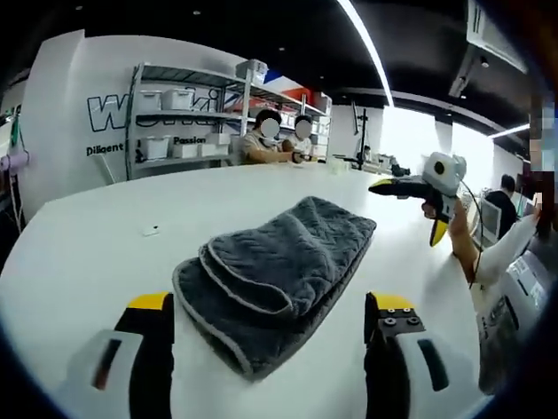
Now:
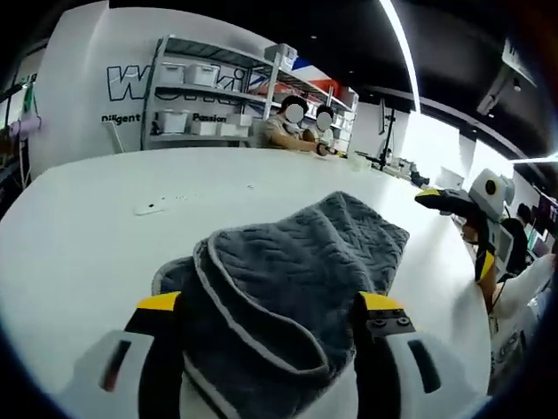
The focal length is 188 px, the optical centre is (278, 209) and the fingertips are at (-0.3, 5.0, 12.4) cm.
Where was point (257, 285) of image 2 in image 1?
[246, 269]
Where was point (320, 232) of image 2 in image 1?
[291, 230]
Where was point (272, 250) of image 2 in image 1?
[255, 246]
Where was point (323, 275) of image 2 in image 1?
[292, 259]
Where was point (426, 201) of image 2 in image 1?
[380, 190]
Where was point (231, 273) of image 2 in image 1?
[227, 263]
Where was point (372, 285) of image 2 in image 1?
[332, 262]
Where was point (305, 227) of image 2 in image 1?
[279, 228]
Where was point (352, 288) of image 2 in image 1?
[312, 264]
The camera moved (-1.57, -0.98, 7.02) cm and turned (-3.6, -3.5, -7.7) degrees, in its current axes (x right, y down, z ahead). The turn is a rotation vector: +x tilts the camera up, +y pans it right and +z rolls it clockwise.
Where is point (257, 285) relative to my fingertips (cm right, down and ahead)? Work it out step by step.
Same point in image 1: (246, 269)
Lens distortion: small
Corrected for the turn = (246, 269) rotated by (3.6, 3.5, 7.7) degrees = (251, 252)
Disparity in y = 252 - 285 = -33 px
Pixels from centre = 252 - 209 = 43 px
Depth = (focal length · move down - pixels from centre · move ahead) / disparity = (188 · (-0.98) - 43 · 7.02) / (-33) = (-184.24 - 301.86) / (-33) = -486.1 / (-33) = 14.7 cm
Right of the camera ≈ -1.7 cm
Down from the camera ≈ 6.3 cm
From the fingertips = (right, down, depth) - fingertips = (-1.7, 6.3, 14.7) - (-0.3, 5.0, 12.4) = (-1.4, 1.3, 2.3) cm
Would closing now pinch that exact spot? no
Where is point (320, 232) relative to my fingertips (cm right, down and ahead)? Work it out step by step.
Same point in image 1: (291, 230)
Lens distortion: small
Corrected for the turn = (291, 230) rotated by (3.6, 3.5, 7.7) degrees = (300, 221)
Disparity in x = 300 - 320 = -20 px
Pixels from centre = 300 - 278 = 22 px
Depth = (focal length · move right - pixels from centre · move ahead) / disparity = (188 · (-1.57) - 22 · 7.02) / (-20) = (-295.16 - 154.44) / (-20) = -449.6 / (-20) = 22.5 cm
Right of the camera = (x - centre x) · depth / focal length = (320 - 278) · 22.5 / 188 = 5.0 cm
Down from the camera = (y - centre y) · depth / focal length = (232 - 209) · 22.5 / 188 = 2.8 cm
From the fingertips = (right, down, depth) - fingertips = (5.0, 2.8, 22.5) - (-0.3, 5.0, 12.4) = (5.3, -2.2, 10.1) cm
Would closing now pinch that exact spot? no
